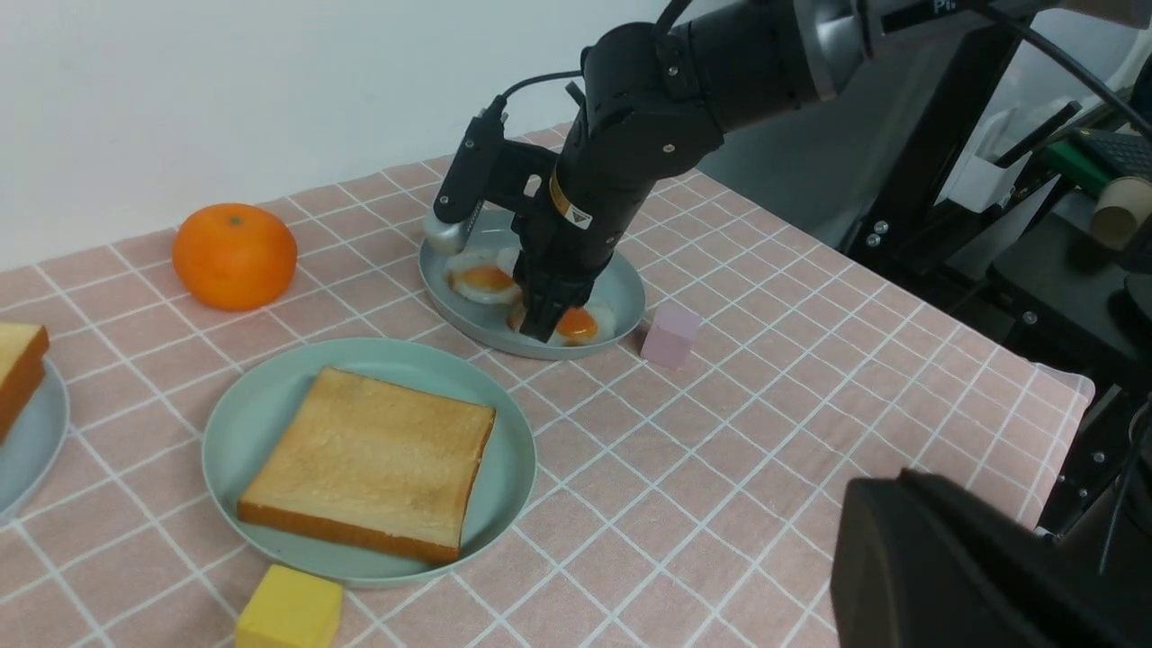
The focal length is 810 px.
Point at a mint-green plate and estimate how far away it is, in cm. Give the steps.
Location: (254, 412)
Opposite edges: (202, 463), (535, 463)
Size in the image = 535 - 202 = 333 px
Real size ≈ 19.1 cm
Depth = focal length · real size / size in the image = 810 · 19.1 / 333 = 46.5 cm
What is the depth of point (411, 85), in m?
0.72
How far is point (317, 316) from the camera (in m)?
0.60
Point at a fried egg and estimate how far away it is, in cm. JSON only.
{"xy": [478, 275], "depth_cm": 63.9}
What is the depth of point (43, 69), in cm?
48.6
